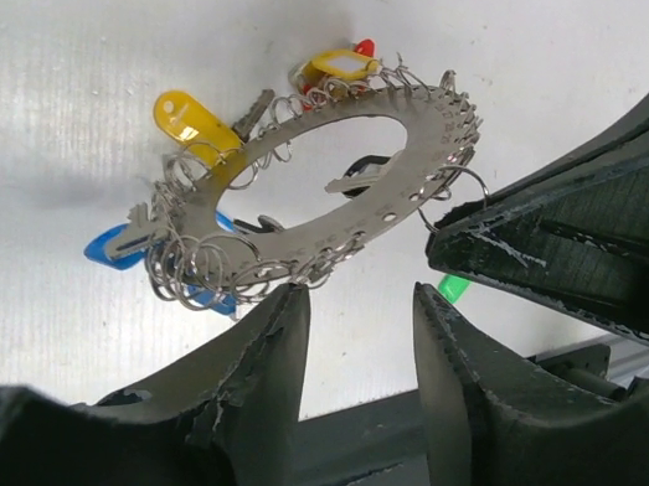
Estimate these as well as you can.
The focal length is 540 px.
**Question:** What is the depth value of the surface at (51, 356) (inches)? Just the number.
**Answer:** 10.4

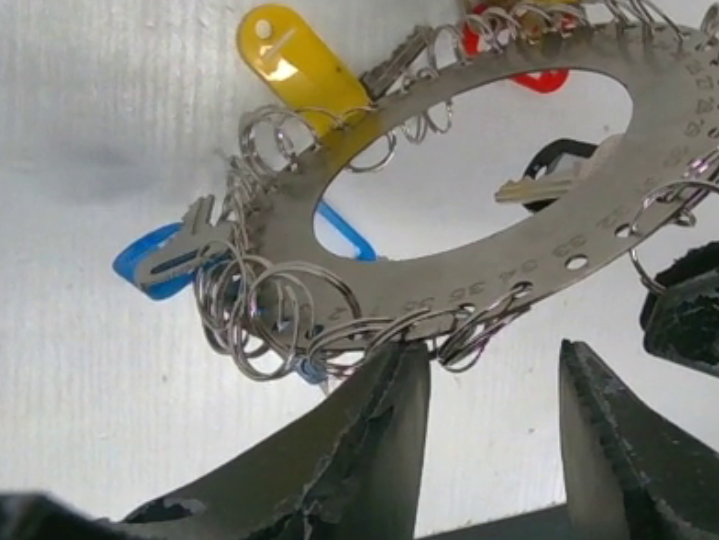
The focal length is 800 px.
**Question:** What is the depth value of the surface at (409, 39) (inches)? Just the number.
**Answer:** 10.8

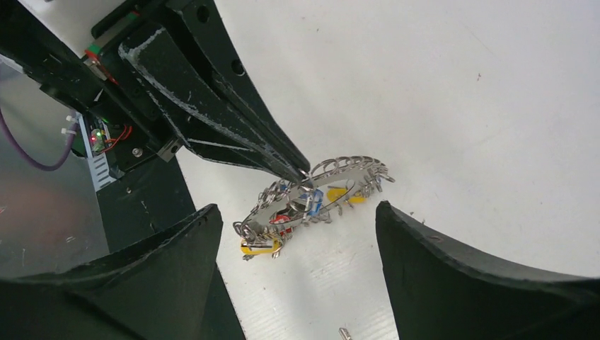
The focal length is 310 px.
**Question:** What is the depth value of the surface at (17, 82) (inches)? Just the number.
**Answer:** 21.2

